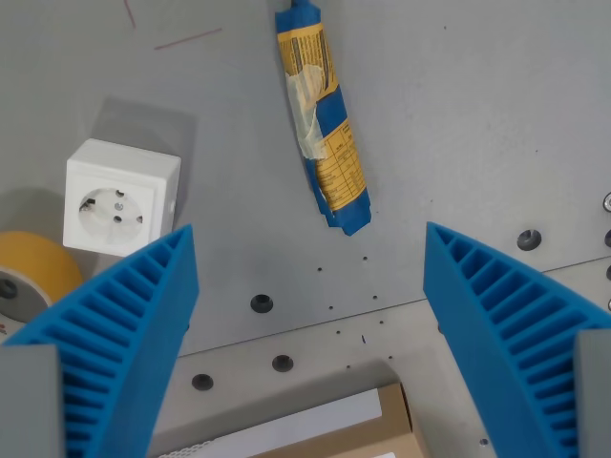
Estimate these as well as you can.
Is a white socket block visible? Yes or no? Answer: yes
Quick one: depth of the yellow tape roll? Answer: 39 centimeters
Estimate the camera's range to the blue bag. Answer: 37 centimeters
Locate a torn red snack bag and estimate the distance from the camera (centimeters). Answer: I can't answer that: there isn't a torn red snack bag in the photo.
